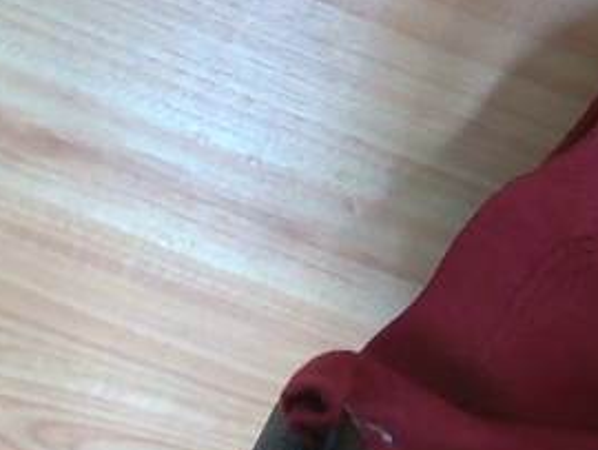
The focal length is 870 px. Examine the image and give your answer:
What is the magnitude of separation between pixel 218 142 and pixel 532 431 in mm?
90

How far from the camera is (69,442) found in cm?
23.0

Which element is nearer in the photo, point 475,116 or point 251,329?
point 475,116

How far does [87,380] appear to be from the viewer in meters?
0.219

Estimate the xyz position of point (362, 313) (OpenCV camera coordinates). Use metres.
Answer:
(0.015, 0.020, 0.197)

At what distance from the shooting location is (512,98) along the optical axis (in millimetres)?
170

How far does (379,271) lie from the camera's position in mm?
192

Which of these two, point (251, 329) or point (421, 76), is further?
point (251, 329)

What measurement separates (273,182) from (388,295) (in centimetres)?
3.6

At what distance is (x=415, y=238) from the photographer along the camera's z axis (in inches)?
7.35

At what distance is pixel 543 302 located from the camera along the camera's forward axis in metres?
0.172

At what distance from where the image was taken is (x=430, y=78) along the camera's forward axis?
0.171 m

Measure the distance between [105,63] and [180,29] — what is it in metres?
0.018

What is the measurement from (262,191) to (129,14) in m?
0.044

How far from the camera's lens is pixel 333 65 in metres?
0.173

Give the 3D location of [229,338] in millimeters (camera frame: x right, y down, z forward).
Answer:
(-17, 27, 206)

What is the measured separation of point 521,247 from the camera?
16.9 cm

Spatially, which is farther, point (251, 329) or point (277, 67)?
point (251, 329)

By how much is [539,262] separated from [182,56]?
82 millimetres

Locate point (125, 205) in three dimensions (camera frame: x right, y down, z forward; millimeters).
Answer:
(-39, -4, 195)
